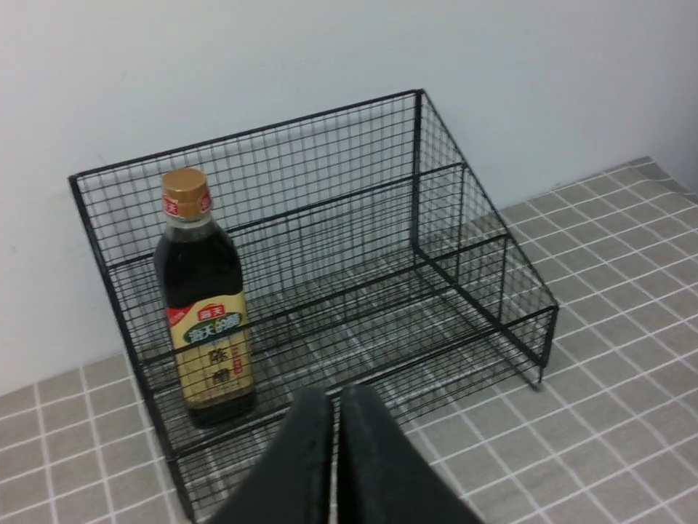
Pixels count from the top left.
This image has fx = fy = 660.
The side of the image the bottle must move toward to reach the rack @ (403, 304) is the right.
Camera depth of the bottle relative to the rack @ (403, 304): closer.
